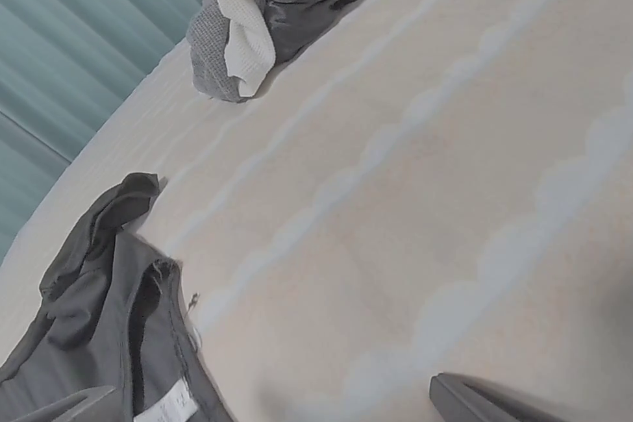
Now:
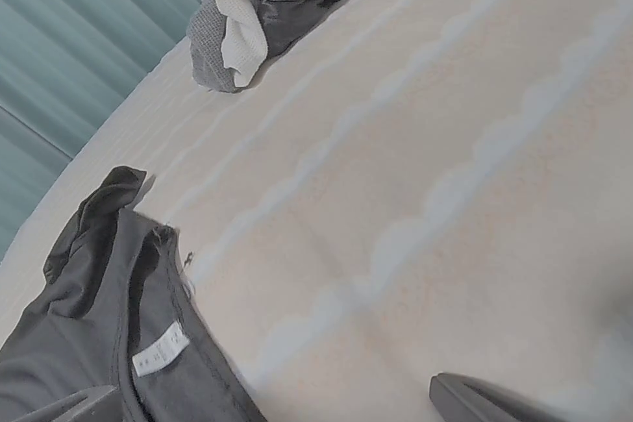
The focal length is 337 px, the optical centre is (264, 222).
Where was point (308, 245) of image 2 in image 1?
[335, 301]
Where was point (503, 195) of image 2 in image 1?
[572, 259]
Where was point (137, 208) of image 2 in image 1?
[138, 230]
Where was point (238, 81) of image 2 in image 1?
[243, 90]
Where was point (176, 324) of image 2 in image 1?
[182, 383]
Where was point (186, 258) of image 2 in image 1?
[190, 300]
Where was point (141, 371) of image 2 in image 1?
out of view
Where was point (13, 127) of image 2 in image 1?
[11, 131]
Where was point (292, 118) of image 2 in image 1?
[307, 138]
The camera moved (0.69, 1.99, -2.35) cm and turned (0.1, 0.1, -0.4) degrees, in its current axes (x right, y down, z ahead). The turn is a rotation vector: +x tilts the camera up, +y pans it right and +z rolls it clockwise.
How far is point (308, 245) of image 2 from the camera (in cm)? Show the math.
Match in image 1: (335, 301)
Lens distortion: small
Without the rotation = (335, 301) rotated by (-0.1, -0.1, 0.4) degrees = (334, 302)
Parallax in y = 302 - 245 = 57 px
Pixels from centre = 302 - 222 = 80 px
Depth = (focal length * move down - pixels from centre * move ahead) / parallax = (337 * 1.99 - 80 * (-2.35)) / 57 = (670.63 - (-188)) / 57 = 858.63 / 57 = 15.1 cm
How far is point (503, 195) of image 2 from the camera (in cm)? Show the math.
Match in image 1: (572, 259)
Lens distortion: too large to triangulate
Estimated depth ~ 9.7 cm
